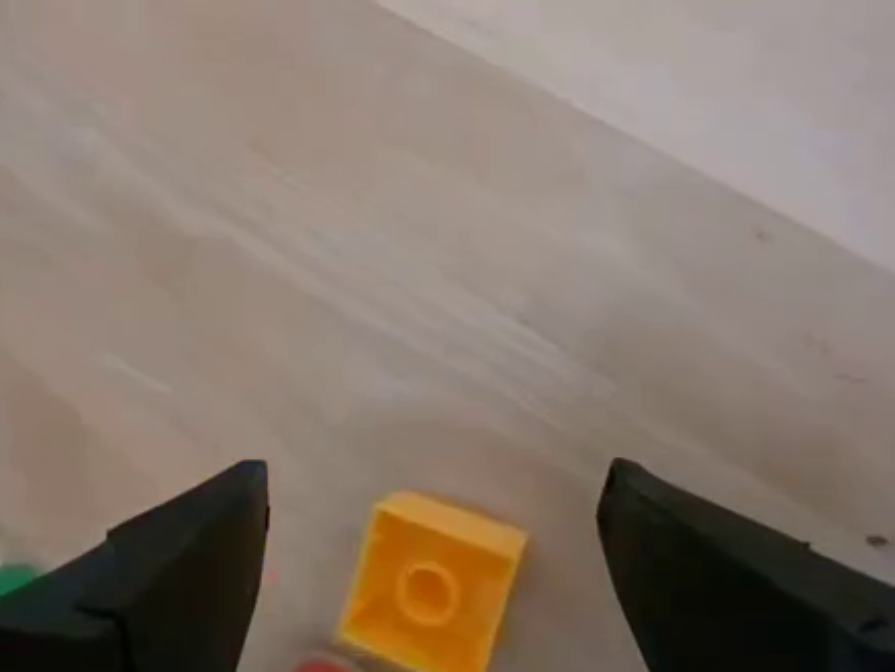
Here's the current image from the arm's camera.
<question>Sighting down the gripper, is the small orange block within 2 cm of that line?
[A] No
[B] Yes</question>
<answer>A</answer>
<question>Given the gripper's current pointing direction, how far ahead of the fingertips is the small orange block?
[A] 2.2 cm
[B] 3.6 cm</question>
<answer>A</answer>
